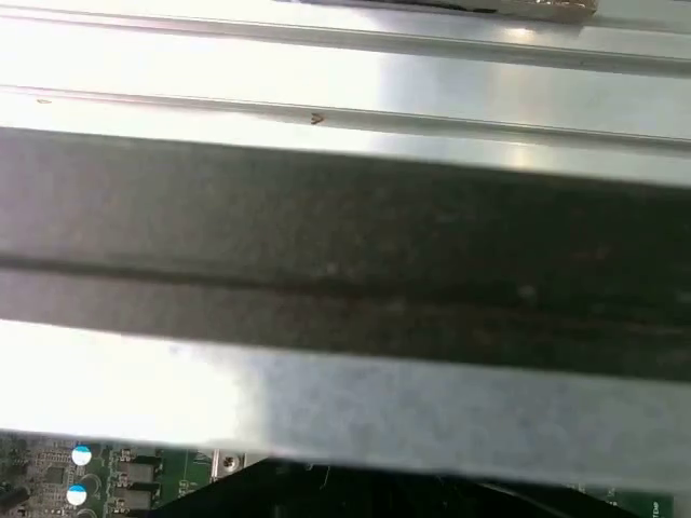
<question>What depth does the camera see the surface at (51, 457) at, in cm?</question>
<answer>17.1</answer>
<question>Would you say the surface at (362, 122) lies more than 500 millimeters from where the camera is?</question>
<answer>no</answer>
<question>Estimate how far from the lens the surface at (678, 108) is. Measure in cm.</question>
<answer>20.5</answer>
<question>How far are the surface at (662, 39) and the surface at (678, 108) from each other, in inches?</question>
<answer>1.4</answer>
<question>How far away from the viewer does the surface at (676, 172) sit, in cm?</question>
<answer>20.5</answer>
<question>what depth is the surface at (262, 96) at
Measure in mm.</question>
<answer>206</answer>
